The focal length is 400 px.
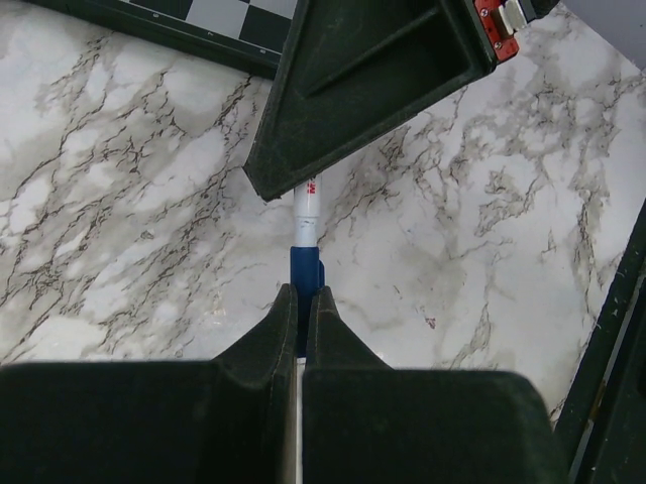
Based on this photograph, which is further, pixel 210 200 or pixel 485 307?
pixel 485 307

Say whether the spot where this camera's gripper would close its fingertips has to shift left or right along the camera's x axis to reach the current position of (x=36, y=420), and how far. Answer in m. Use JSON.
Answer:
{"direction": "left", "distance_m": 0.017}

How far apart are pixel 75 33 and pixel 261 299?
215 millimetres

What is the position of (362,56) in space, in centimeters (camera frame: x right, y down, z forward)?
(1.2, -6.1, 12.6)

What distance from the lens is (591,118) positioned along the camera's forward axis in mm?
383

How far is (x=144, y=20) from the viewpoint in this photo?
0.821 ft

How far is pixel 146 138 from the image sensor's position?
24.6cm

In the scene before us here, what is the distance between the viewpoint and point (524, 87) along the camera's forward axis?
37.0 cm

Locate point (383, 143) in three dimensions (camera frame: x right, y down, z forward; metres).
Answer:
(0.043, -0.078, 0.298)

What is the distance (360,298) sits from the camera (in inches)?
9.87

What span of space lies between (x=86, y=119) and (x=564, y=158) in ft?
1.24

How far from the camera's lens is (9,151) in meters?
0.22

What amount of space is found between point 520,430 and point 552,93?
1.430ft

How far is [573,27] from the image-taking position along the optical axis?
42.9 cm

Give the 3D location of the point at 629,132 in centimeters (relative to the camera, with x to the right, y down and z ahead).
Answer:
(30.5, -11.5, 39.3)

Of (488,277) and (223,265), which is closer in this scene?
(223,265)

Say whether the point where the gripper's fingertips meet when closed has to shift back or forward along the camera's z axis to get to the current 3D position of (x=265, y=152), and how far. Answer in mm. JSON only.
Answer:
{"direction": "back", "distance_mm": 18}

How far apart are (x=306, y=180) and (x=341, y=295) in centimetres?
12.2

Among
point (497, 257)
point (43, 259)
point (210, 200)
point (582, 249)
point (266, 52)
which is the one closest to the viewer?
point (43, 259)

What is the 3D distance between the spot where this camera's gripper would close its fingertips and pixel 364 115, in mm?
68

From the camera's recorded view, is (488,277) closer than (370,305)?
No

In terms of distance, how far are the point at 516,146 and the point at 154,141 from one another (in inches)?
11.32

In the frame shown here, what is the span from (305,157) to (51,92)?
0.20m

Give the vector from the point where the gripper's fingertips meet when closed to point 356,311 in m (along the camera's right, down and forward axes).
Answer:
(0.026, 0.021, 0.098)

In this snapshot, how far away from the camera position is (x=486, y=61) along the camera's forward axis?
0.392 feet

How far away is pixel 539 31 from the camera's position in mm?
408

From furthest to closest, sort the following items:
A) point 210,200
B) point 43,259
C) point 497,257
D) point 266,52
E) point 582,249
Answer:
point 582,249, point 497,257, point 266,52, point 210,200, point 43,259
